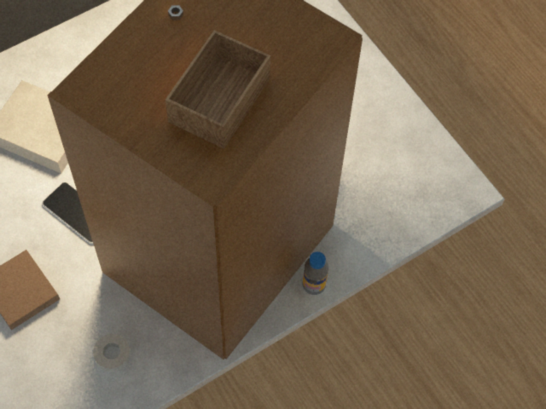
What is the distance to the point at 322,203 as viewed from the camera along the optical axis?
6.244ft

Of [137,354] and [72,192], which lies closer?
[137,354]

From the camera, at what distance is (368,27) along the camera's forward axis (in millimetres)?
3143

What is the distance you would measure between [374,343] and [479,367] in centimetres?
27.1

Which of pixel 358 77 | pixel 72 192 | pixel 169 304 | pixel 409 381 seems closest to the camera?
pixel 169 304

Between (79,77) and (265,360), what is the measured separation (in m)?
1.322

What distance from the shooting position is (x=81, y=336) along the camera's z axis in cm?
196.7

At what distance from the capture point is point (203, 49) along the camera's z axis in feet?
4.762

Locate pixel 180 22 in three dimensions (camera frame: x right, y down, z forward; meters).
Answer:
(-0.136, -0.268, 1.541)

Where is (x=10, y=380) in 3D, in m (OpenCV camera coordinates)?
(-0.482, 0.324, 1.925)

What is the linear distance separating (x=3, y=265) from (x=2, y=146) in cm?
27.7

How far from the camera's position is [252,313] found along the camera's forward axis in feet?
6.310

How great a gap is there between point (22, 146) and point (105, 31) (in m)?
0.351

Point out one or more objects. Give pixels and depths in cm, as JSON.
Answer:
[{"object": "bottle", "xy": [315, 273], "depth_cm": 193.6}, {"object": "box", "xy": [23, 290], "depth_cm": 198.1}]

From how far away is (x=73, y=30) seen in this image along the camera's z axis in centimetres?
229.3

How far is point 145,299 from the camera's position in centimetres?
197.7

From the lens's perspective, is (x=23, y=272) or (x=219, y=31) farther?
(x=23, y=272)

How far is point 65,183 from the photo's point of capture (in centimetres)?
210.7
